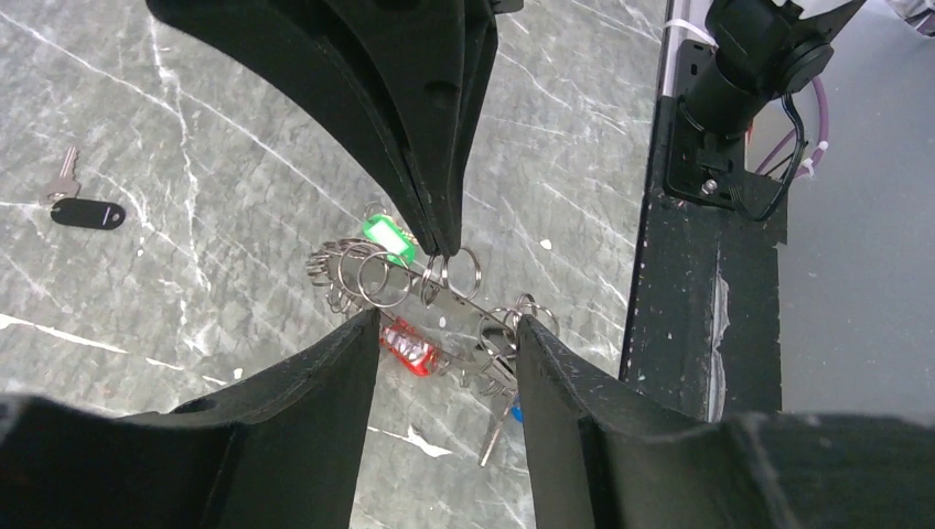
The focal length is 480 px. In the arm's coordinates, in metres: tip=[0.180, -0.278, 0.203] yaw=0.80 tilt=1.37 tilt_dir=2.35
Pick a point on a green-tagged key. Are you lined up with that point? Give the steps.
Green-tagged key: at (380, 220)
Going straight down, the gripper lands at: (433, 423)
Offset right in the image ~ -0.047 m
Offset up in the image ~ 0.150 m
Image right, in the arm's axes = (cos(yaw), sin(yaw)) = (cos(0.80), sin(0.80)) = (0.697, 0.717)
Image up, in the arm's axes = (-sin(yaw), cos(yaw)) = (-0.717, 0.697)
Move = offset right * image right + offset up * image up = -0.047 * (0.697, 0.717) + 0.150 * (-0.717, 0.697) = (-0.140, 0.071) m
New position = tip + move = (0.180, -0.278) + (-0.140, 0.071) = (0.040, -0.207) m
Length of the move = sqrt((-0.140)**2 + 0.071**2) = 0.157 m
Lined up (within 0.02 m)? 0.157 >= 0.02, so no
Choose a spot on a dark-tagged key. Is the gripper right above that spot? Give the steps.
Dark-tagged key: at (76, 212)
Going straight down, the gripper lands at: (433, 423)
Offset right in the image ~ -0.270 m
Offset up in the image ~ 0.142 m
Image right, in the arm's axes = (cos(yaw), sin(yaw)) = (cos(0.80), sin(0.80)) = (0.697, 0.717)
Image up, in the arm's axes = (-sin(yaw), cos(yaw)) = (-0.717, 0.697)
Move = offset right * image right + offset up * image up = -0.270 * (0.697, 0.717) + 0.142 * (-0.717, 0.697) = (-0.290, -0.095) m
New position = tip + move = (0.180, -0.278) + (-0.290, -0.095) = (-0.110, -0.373) m
Length of the move = sqrt((-0.290)**2 + (-0.095)**2) = 0.305 m
Lined up (within 0.02 m)? 0.305 >= 0.02, so no
